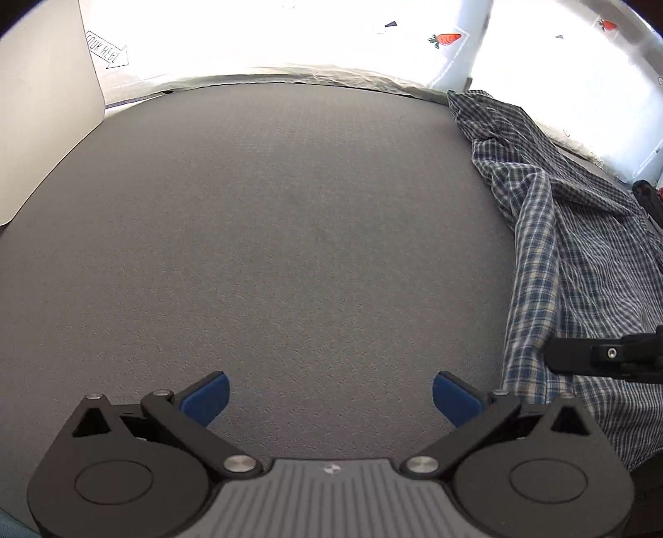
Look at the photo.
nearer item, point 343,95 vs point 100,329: point 100,329
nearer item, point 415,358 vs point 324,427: point 324,427
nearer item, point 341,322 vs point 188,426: point 188,426
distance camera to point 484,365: 18.3 cm
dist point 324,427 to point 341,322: 6.6 cm
